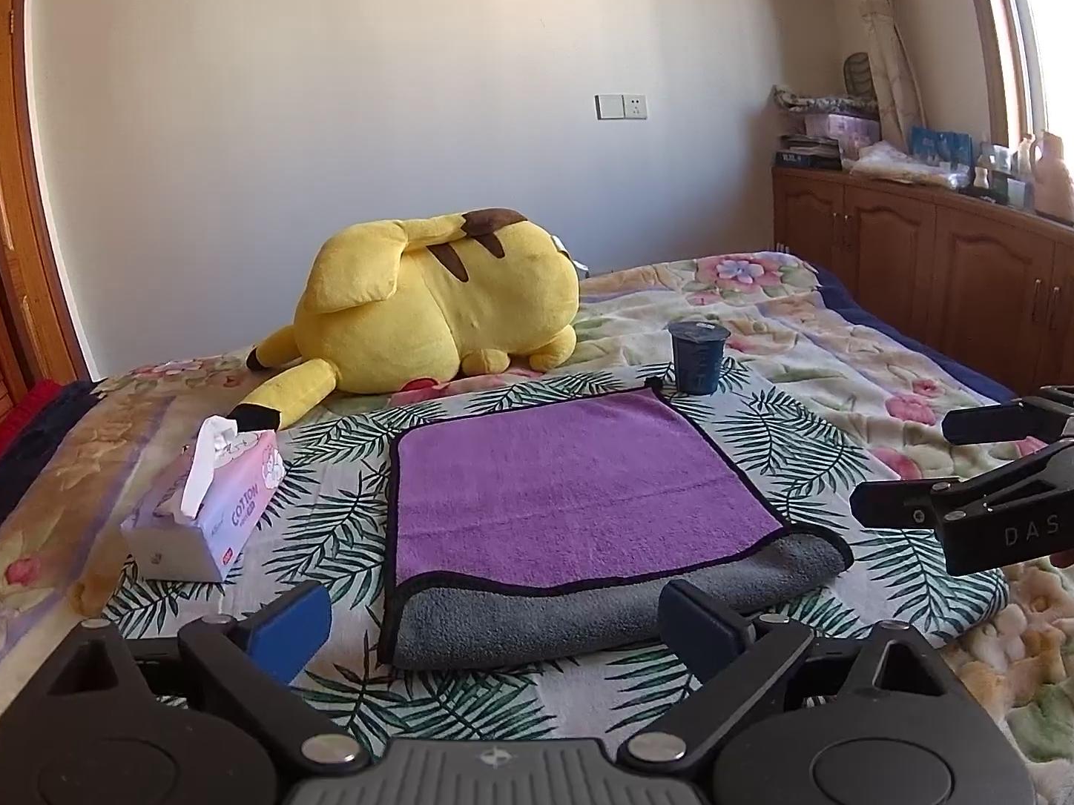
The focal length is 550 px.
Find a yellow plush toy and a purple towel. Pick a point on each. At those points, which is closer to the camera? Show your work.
Yellow plush toy: pixel (403, 301), depth ~ 64.3 cm
Purple towel: pixel (589, 488), depth ~ 42.2 cm
Depths: 42.2 < 64.3
Closer to the camera: purple towel
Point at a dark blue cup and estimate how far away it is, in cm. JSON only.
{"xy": [700, 341], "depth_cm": 52.4}
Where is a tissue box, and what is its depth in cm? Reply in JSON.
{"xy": [202, 548], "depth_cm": 35.3}
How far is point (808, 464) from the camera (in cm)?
42.4
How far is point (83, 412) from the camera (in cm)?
66.4
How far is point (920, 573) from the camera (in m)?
0.290
